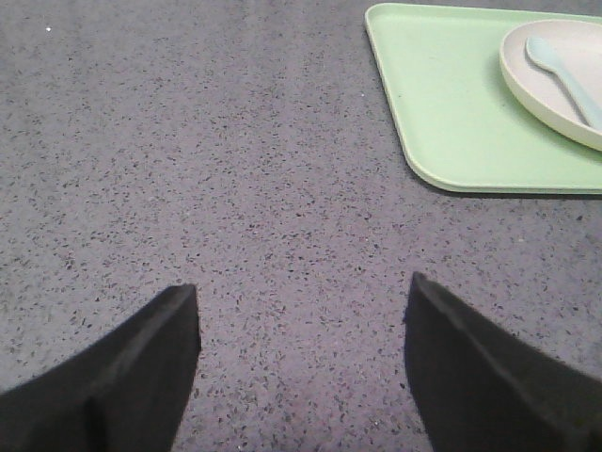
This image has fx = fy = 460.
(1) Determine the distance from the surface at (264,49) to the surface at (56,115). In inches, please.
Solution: 7.4 inches.
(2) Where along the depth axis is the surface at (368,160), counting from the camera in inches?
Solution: 13.3 inches.
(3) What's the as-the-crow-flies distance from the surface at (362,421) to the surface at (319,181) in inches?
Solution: 6.2 inches.
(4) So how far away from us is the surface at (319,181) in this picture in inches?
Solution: 12.5 inches.
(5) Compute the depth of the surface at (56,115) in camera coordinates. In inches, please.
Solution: 13.4 inches.
